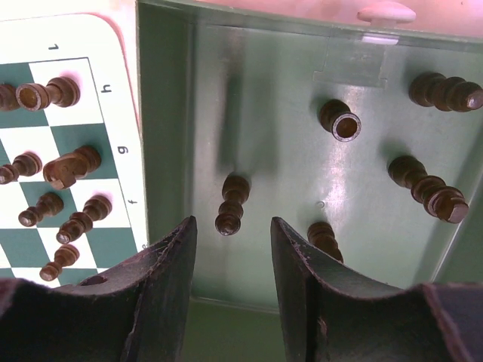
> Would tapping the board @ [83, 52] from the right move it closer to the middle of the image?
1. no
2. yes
1. no
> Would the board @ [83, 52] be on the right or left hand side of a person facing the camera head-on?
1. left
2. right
2. right
